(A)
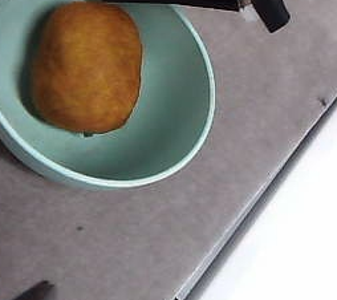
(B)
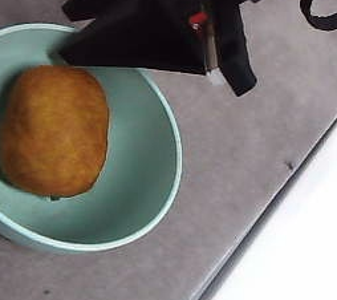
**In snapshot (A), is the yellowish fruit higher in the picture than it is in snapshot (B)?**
yes

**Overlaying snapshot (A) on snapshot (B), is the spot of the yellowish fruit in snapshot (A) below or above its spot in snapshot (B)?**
above

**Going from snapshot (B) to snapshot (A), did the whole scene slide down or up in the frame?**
up

